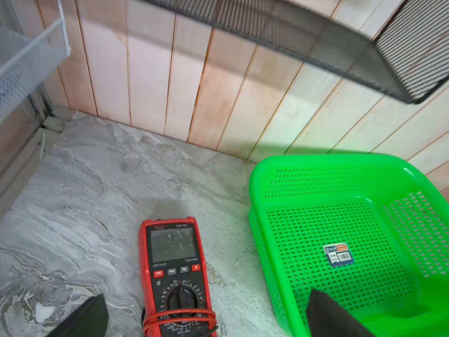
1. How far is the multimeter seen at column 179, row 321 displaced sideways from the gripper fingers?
Left 1.2 in.
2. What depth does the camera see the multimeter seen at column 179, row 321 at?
Approximately 8.9 in.
